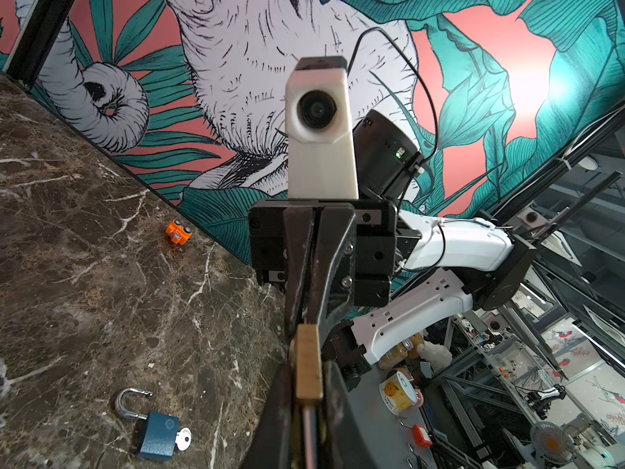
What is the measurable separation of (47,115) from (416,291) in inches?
29.05

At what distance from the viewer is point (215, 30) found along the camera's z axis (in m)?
0.524

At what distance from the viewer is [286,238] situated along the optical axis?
0.147 m

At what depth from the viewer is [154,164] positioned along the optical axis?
0.620 metres

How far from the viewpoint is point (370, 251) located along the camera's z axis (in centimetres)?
18.7

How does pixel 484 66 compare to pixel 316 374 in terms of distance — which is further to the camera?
pixel 484 66

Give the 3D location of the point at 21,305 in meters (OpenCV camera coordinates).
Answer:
(-0.310, 0.070, 0.275)

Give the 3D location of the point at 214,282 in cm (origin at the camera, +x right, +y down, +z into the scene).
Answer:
(-19.6, 8.9, 52.1)

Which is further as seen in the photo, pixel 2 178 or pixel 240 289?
pixel 240 289

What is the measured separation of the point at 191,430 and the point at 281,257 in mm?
273

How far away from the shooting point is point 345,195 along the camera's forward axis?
175 millimetres

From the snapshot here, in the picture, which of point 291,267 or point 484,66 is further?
point 484,66

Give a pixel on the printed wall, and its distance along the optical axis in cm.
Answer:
(524, 76), 59.4 cm

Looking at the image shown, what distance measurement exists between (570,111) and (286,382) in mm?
894

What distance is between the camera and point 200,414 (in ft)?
1.123

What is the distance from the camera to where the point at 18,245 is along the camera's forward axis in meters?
0.307

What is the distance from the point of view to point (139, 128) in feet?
1.926

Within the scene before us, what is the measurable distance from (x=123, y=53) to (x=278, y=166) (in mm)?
384
